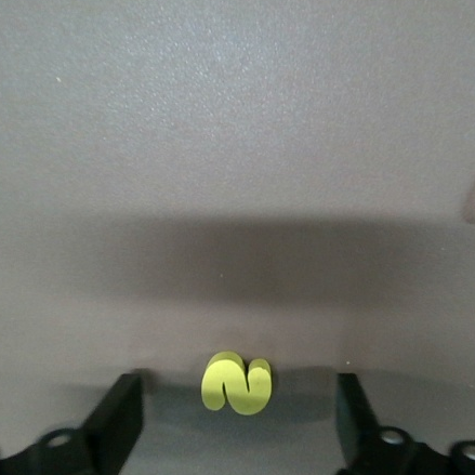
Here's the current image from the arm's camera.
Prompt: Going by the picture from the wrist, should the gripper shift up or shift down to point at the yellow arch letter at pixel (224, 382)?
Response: up

